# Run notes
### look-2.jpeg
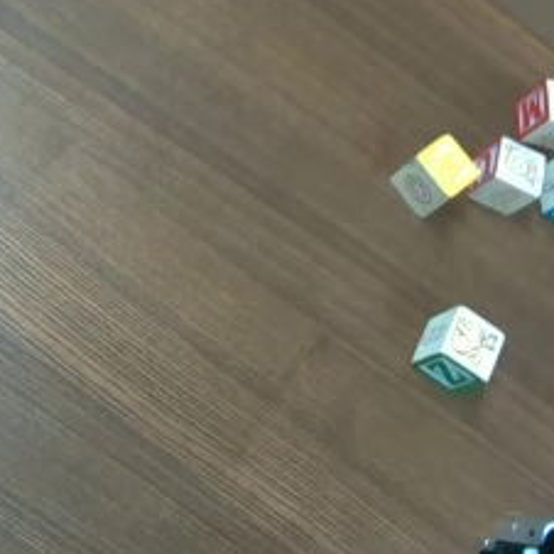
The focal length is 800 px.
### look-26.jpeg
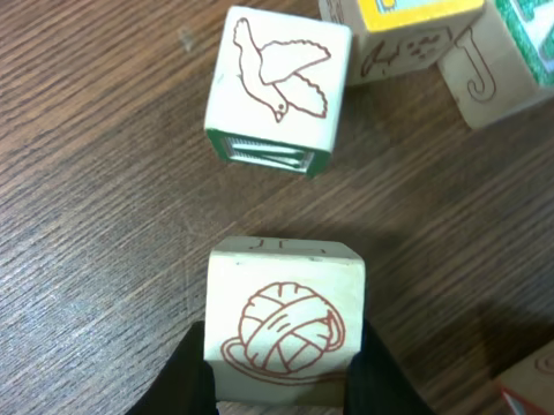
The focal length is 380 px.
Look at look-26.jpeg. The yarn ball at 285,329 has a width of 2.0 cm.
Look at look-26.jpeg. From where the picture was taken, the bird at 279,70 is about 8.3 cm away.
